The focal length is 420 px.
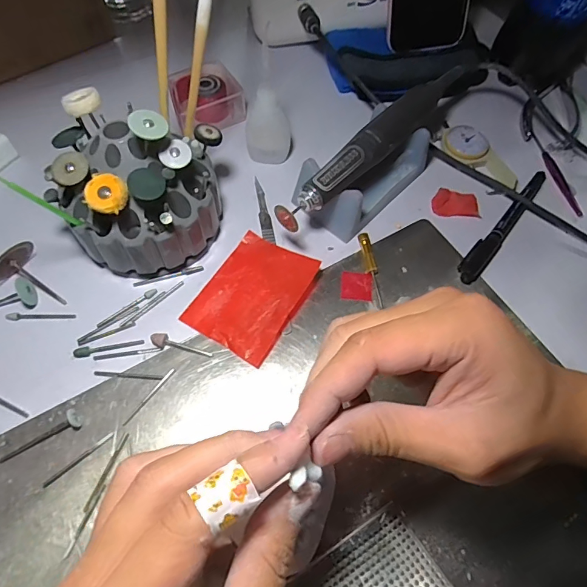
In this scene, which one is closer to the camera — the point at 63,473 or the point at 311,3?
the point at 63,473

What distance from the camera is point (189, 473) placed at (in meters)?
0.151

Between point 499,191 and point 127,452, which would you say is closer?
point 127,452

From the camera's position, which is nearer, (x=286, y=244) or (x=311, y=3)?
(x=286, y=244)

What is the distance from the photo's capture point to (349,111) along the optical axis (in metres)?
0.440

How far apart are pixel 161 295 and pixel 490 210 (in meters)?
0.269

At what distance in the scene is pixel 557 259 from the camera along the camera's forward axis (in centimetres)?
34.4

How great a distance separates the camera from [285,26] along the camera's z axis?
1.355 feet

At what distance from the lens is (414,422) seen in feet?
0.548

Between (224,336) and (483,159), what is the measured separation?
0.271 metres

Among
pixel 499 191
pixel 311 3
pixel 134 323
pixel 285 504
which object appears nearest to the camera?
pixel 285 504

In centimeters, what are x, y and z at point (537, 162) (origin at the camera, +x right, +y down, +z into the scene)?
(22.0, -11.8, 38.0)

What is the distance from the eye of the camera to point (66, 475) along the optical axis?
23.8 cm

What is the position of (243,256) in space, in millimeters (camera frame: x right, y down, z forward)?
(-37, -27, 313)

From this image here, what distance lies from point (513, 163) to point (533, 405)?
309mm

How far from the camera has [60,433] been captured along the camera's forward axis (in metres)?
0.249

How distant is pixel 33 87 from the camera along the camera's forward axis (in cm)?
40.0

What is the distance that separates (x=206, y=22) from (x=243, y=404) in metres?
0.223

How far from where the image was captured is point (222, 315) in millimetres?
288

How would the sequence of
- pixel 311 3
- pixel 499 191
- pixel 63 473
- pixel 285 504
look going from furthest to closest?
pixel 311 3, pixel 499 191, pixel 63 473, pixel 285 504

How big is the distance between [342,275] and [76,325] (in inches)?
7.36

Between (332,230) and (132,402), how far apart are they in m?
0.188

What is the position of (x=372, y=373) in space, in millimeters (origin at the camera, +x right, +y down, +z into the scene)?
(30, 31, 161)
